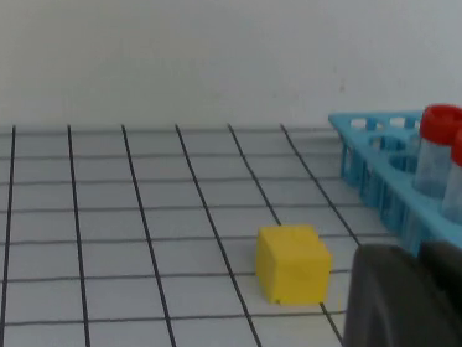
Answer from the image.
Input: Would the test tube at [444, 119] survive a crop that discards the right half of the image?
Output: no
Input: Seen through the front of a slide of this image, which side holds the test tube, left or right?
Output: right
